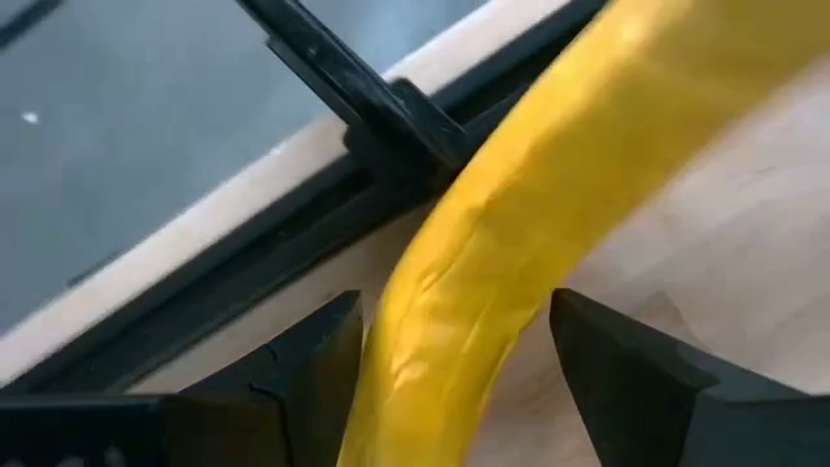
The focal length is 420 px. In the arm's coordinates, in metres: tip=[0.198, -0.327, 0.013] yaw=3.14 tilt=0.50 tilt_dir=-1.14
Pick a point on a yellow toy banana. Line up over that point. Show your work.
Yellow toy banana: at (520, 271)
Going straight down, the gripper lands at: (464, 304)
Offset right in the image ≈ 0.014 m
Offset up in the image ≈ 0.009 m
Image right, in the arm's axes = (cos(yaw), sin(yaw)) = (cos(3.14), sin(3.14)) = (-1.000, 0.002)
Image up, in the arm's axes = (-sin(yaw), cos(yaw)) = (-0.002, -1.000)
Move = offset right × image right + offset up × image up = 0.014 × (-1.000, 0.002) + 0.009 × (-0.002, -1.000) = (-0.014, -0.009) m
Target = tip + move = (0.198, -0.327) + (-0.014, -0.009) = (0.184, -0.336) m
Distance to move = √((-0.014)² + (-0.009)²) = 0.017 m
Lined up to begin with (within 0.02 m)? 0.017 < 0.02, so yes
